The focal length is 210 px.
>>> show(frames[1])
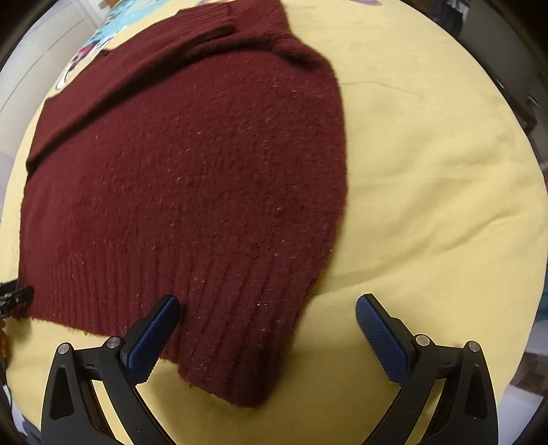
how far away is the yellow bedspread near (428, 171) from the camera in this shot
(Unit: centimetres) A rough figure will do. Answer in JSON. {"value_cm": 11}
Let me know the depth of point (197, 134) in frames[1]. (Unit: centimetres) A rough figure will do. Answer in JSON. {"value_cm": 13}
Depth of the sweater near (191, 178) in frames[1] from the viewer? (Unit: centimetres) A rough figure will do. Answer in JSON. {"value_cm": 12}
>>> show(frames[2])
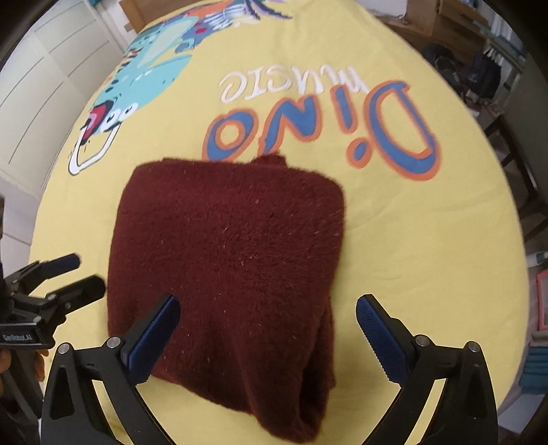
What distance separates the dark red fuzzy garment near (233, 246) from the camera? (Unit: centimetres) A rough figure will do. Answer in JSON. {"value_cm": 18}
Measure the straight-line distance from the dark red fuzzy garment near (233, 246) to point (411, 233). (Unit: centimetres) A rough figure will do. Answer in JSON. {"value_cm": 19}
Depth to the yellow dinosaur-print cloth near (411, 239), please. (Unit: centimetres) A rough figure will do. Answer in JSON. {"value_cm": 20}
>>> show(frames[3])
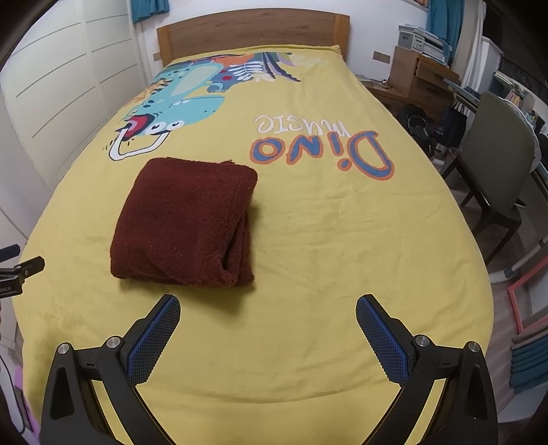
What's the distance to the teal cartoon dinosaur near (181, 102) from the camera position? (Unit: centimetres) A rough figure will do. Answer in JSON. {"value_cm": 73}
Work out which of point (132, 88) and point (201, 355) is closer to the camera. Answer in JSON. {"value": "point (201, 355)"}
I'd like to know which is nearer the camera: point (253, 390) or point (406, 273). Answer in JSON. {"value": "point (253, 390)"}
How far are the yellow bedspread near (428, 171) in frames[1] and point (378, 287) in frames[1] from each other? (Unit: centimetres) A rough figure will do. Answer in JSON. {"value_cm": 9}
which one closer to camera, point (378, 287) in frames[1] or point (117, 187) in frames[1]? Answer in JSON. {"value": "point (378, 287) in frames[1]"}
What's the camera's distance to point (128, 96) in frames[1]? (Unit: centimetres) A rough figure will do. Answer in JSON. {"value_cm": 15}
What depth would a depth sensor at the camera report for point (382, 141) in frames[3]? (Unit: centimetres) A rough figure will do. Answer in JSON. {"value_cm": 53}
